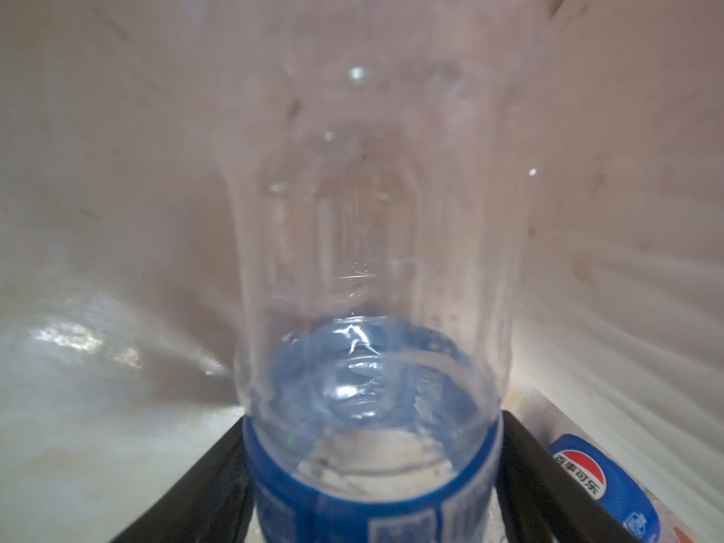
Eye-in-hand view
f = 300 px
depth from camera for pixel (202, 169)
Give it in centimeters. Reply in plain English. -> As far as I can tell, pixel (202, 169) is 8.0 centimetres from the camera.
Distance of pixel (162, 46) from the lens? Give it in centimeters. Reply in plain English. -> The z-distance from the camera to pixel (162, 46) is 6.9 centimetres.
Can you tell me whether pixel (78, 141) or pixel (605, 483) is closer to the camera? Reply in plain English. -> Looking at pixel (78, 141) and pixel (605, 483), what sits nearer the lens is pixel (78, 141).
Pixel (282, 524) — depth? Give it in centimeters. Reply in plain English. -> As far as I can tell, pixel (282, 524) is 6.3 centimetres from the camera.
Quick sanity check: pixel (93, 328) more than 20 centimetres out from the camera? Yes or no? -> no
